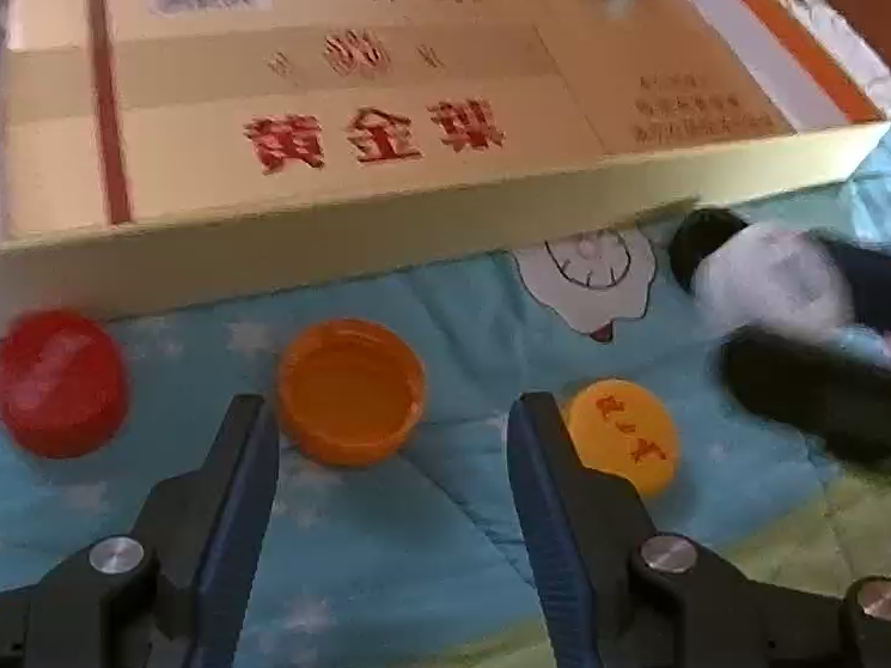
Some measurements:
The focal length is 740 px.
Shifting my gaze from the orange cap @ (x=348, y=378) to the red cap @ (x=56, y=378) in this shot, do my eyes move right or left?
left
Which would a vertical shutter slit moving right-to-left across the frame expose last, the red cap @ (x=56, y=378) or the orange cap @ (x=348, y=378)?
the red cap
